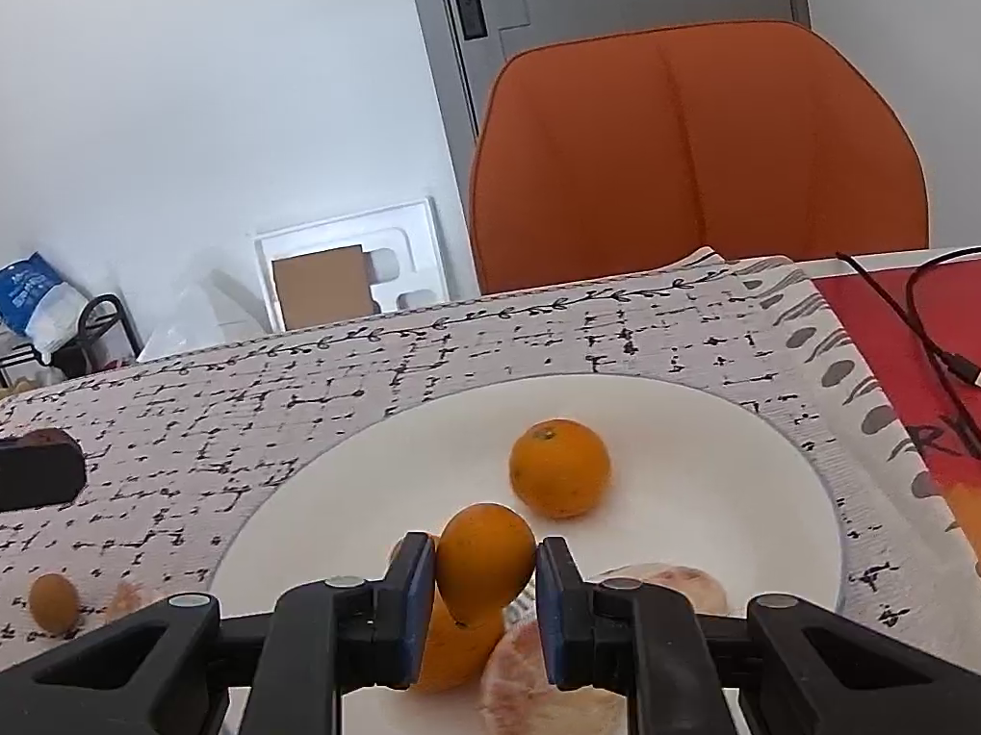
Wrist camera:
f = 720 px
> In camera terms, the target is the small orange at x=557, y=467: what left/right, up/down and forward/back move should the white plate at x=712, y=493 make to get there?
Left by 55 millimeters, up by 9 millimeters, forward by 14 millimeters.
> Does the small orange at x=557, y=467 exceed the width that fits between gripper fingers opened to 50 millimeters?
No.
